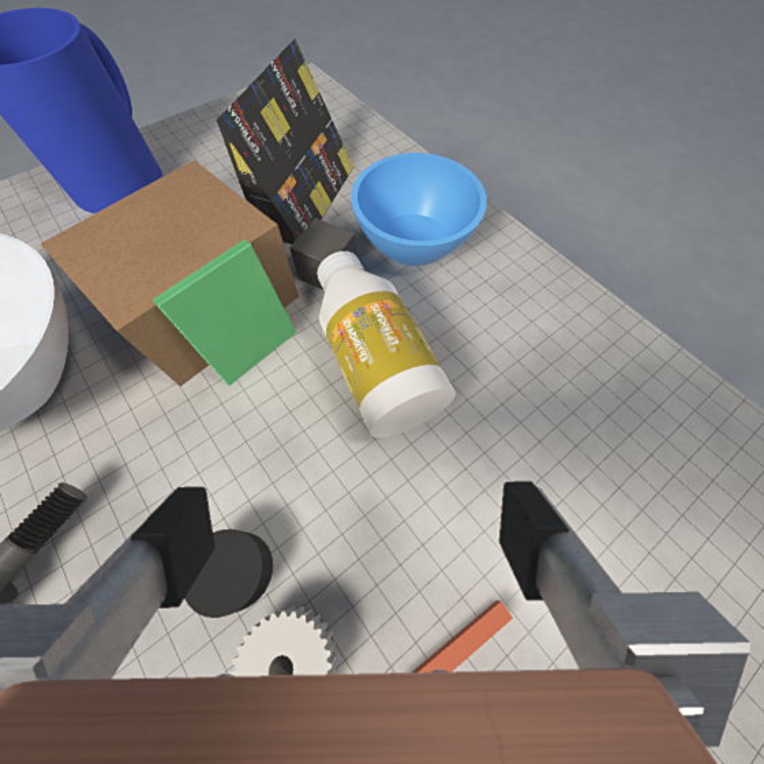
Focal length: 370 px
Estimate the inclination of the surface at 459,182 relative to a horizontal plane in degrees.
73

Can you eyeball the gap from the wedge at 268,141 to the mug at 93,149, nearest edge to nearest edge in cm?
10.6

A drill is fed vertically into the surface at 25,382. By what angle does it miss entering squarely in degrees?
70

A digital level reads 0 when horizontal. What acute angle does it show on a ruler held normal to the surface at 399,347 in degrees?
82

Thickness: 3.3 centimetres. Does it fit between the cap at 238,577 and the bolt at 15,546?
Yes.

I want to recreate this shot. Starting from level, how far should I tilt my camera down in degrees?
64

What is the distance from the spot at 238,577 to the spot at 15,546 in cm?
11.1

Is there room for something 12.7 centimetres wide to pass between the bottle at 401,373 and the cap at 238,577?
No.

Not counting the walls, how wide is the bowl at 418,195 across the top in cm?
8.7

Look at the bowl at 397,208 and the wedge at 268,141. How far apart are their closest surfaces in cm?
4.3

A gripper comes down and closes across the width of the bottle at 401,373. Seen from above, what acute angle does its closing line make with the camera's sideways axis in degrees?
25

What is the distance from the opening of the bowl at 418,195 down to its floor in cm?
3.7

